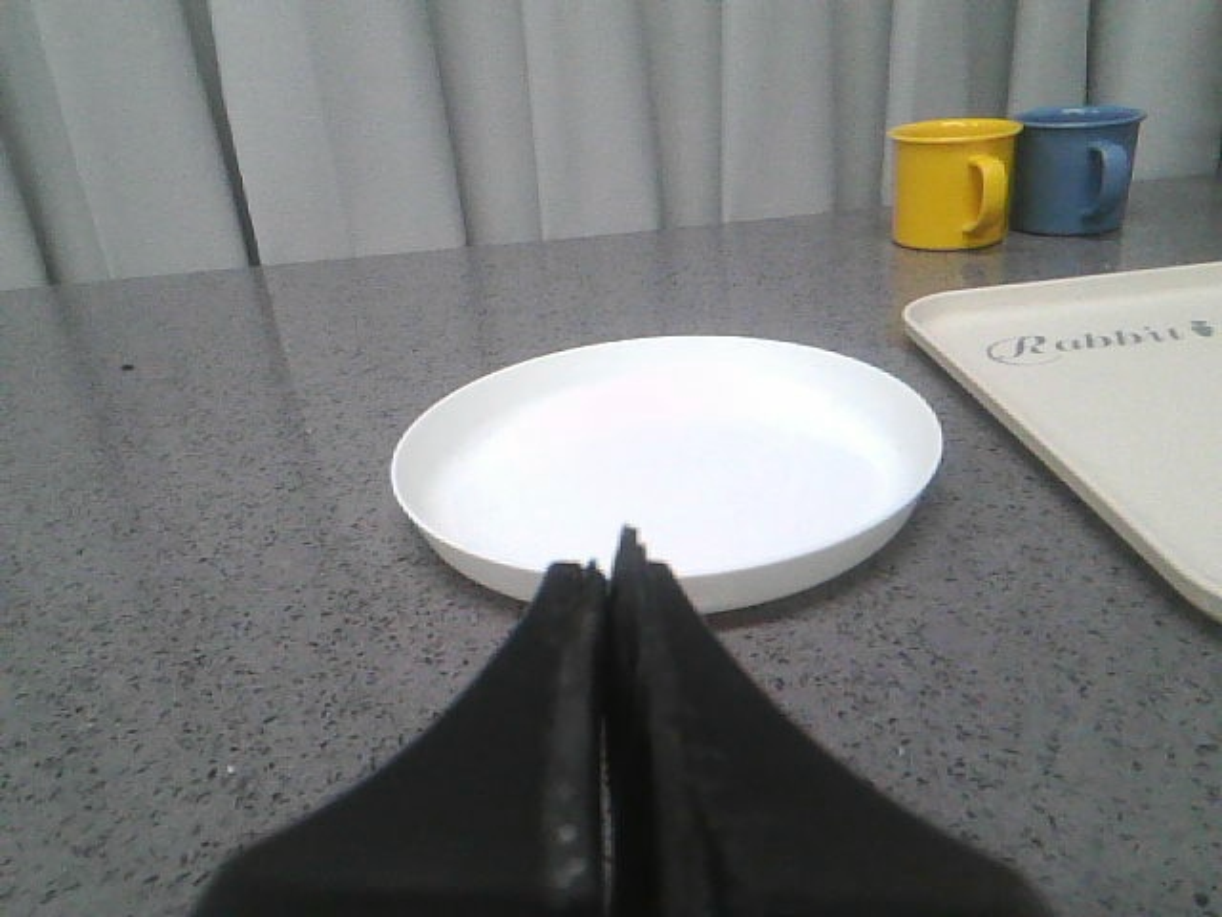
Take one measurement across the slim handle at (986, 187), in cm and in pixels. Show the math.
Real span ~ 4.4 cm
Edges: (983, 231), (989, 157)
Span in pixels = sqrt((989 - 983)**2 + (231 - 157)**2) = 74 px
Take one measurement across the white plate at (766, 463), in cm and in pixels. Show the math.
Real span ~ 17.3 cm
Edges: (392, 473), (932, 473)
Span in pixels = 932 - 392 = 540 px
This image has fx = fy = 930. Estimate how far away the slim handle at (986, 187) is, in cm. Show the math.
Distance = focal length * real span / span in pixels = 930 * 4.4 / 74 = 55.3 cm
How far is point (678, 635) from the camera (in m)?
0.093
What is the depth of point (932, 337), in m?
0.442
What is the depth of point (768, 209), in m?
0.709
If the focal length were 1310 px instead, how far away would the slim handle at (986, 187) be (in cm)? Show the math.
Distance = focal length * real span / span in pixels = 1310 * 4.4 / 74 = 77.9 cm
